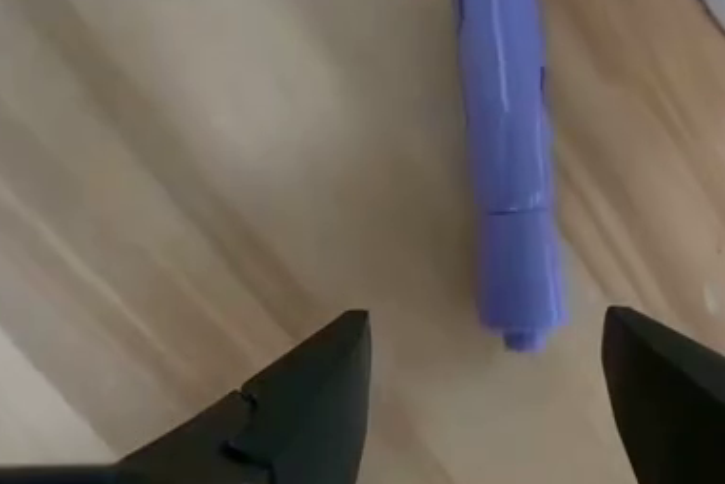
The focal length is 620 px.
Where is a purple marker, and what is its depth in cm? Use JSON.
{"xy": [501, 134], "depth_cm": 12.4}
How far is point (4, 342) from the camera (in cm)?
12.8
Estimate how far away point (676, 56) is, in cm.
13.9
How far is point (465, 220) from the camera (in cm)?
13.6
